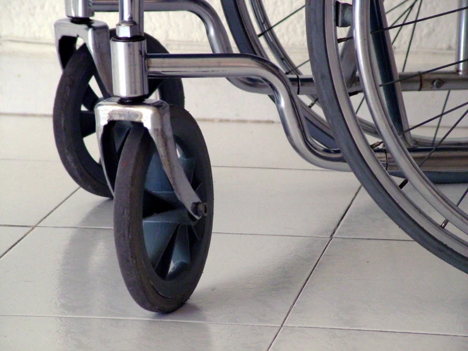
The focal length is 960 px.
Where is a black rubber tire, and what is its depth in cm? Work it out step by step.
Pixel: (142, 202)
Opposite edges: (154, 310), (173, 105)
Span in the image = √((173 − 154)² + (310 − 105)²) = 206 px
Real span ≈ 19.2 cm
Depth = focal length × real span ÷ span in the image = 960 × 19.2 ÷ 206 = 89.5 cm
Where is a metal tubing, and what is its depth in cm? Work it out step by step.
Pixel: (268, 76)
Opposite edges: (148, 56), (347, 166)
Span in the image = √((347 − 148)² + (166 − 56)²) = 227 px
Real span ≈ 22.2 cm
Depth = focal length × real span ÷ span in the image = 960 × 22.2 ÷ 227 = 93.9 cm
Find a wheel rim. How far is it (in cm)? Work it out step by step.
Pixel: (171, 225)
Opposite edges: (171, 298), (175, 135)
Span in the image = √((175 − 171)² + (298 − 135)²) = 163 px
Real span ≈ 15.9 cm
Depth = focal length × real span ÷ span in the image = 960 × 15.9 ÷ 163 = 93.6 cm
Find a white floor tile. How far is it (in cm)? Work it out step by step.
Pixel: (246, 203)
Opposite edges: (40, 223), (354, 192)
Span in the image = √((354 − 40)² + (223 − 192)²) = 316 px
Real span ≈ 40.1 cm
Depth = focal length × real span ÷ span in the image = 960 × 40.1 ÷ 316 = 121.8 cm
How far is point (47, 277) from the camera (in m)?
1.033
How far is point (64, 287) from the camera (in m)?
1.010
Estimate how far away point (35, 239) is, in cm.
112.8
